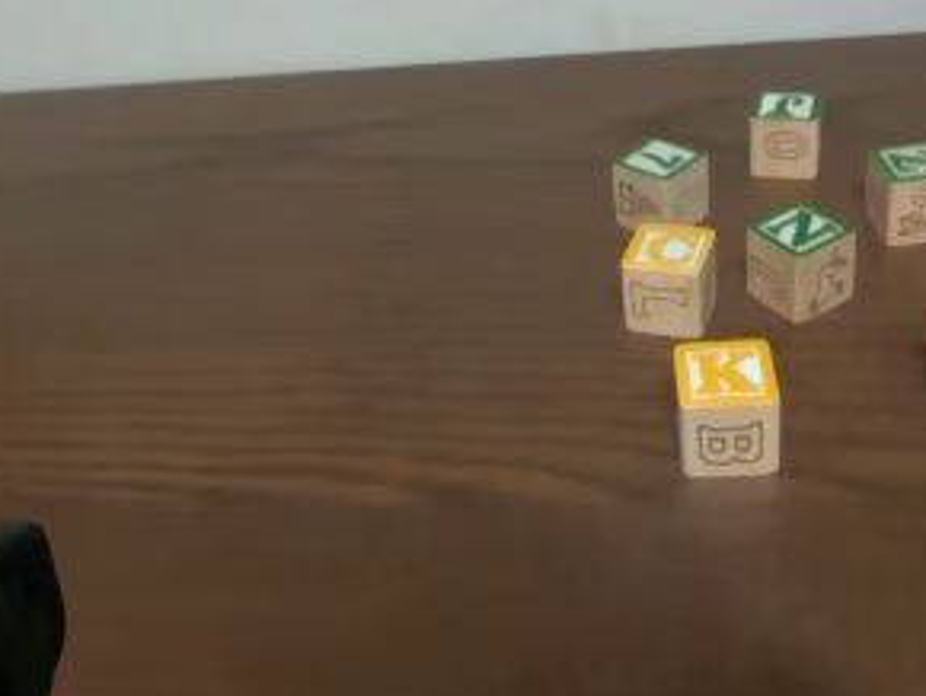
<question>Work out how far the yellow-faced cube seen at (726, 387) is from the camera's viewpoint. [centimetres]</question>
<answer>31.3 centimetres</answer>
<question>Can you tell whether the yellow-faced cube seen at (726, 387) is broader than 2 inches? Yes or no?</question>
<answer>no</answer>
